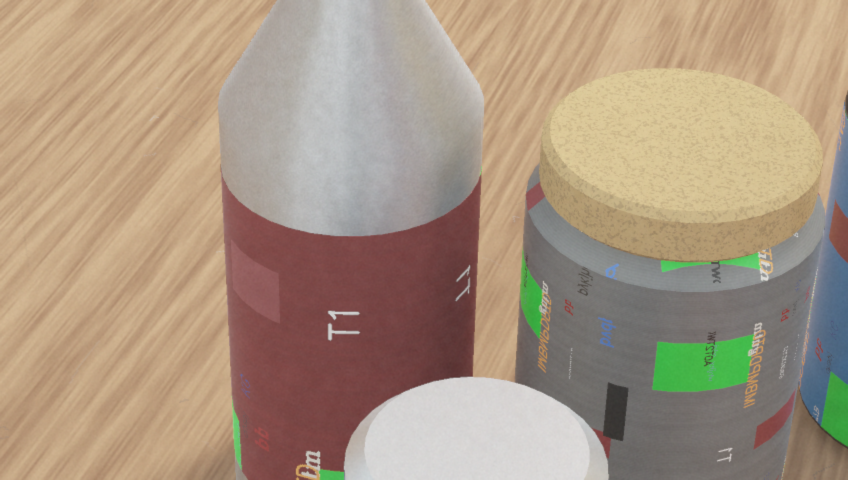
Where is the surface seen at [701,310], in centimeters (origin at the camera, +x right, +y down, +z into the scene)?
(6.7, 1.7, 47.6)

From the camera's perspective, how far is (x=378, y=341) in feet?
1.676

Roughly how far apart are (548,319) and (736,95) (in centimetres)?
7.6

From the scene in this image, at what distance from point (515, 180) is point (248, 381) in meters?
0.204

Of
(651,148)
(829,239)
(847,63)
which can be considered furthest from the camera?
(847,63)

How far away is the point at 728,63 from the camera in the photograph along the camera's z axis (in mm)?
784

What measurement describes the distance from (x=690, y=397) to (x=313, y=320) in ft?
0.321

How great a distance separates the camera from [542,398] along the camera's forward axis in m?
0.407

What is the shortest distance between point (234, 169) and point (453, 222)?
2.25 inches

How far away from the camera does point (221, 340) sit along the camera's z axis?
635mm

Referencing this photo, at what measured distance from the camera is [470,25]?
804 mm

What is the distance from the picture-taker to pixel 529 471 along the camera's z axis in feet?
1.275

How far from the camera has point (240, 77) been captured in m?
0.496

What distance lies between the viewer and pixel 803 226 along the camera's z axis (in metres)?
0.488

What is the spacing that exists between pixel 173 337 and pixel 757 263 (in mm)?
228

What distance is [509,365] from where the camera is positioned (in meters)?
0.627

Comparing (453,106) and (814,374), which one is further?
(814,374)

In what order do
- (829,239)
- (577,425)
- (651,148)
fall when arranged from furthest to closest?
(829,239) → (651,148) → (577,425)

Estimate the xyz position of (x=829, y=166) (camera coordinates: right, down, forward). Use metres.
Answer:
(0.149, -0.027, 0.724)

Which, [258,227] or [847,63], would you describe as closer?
[258,227]

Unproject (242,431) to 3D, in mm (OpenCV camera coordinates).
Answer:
(-51, 54, 552)

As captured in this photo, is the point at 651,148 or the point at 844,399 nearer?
the point at 651,148

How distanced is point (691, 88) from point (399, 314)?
0.313 feet
